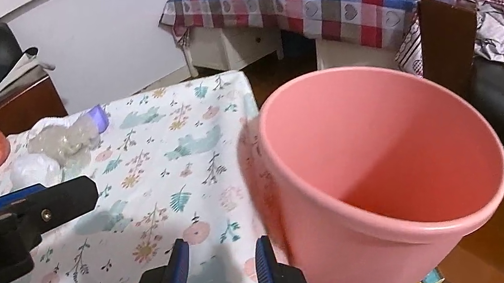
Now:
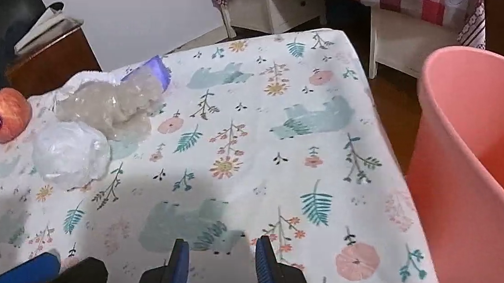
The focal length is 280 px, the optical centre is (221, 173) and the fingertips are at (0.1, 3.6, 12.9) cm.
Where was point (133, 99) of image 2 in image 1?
[78, 137]
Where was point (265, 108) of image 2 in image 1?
[165, 139]
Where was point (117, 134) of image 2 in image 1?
[67, 163]
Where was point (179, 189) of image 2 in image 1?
[101, 196]
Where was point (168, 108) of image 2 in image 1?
[104, 143]
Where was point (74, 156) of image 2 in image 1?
[37, 176]
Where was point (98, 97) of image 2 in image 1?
[54, 136]
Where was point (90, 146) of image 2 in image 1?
[47, 169]
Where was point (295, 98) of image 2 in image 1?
[188, 130]
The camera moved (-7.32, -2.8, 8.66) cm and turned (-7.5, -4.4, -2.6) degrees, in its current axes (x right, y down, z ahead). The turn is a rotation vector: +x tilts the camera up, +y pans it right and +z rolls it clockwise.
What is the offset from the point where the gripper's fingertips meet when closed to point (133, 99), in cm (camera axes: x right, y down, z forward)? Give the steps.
Match in image 1: (78, 137)
Lens distortion: too large to triangulate
Estimated depth ≈ 22.4 cm
Right of the camera ≈ -7.5 cm
Down from the camera ≈ -6.4 cm
From the fingertips = (right, down, depth) − fingertips = (-7.5, -6.4, 22.4) − (0.1, 3.6, 12.9) = (-7.6, -10.0, 9.5) cm
Between the fingers? no
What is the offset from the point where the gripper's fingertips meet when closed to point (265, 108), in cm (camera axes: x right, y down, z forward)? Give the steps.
Match in image 1: (165, 139)
Lens distortion: small
Corrected for the turn = (165, 139) rotated by (7.5, 4.4, 2.6) degrees = (188, 100)
Disparity in x = 188 − 265 = -77 px
Pixels from centre = 188 − 221 = -33 px
Depth = (focal length × move right − pixels from centre × move ahead) ÷ disparity = (280 × (-7.32) − (-33) × 8.66) ÷ (-77) = (-2049.6 − (-285.78)) ÷ (-77) = -1763.82 ÷ (-77) = 22.9 cm
Right of the camera ≈ 3.7 cm
Down from the camera ≈ -5.5 cm
From the fingertips = (right, down, depth) − fingertips = (3.7, -5.5, 22.9) − (0.1, 3.6, 12.9) = (3.6, -9.1, 10.0) cm
Between the fingers? no
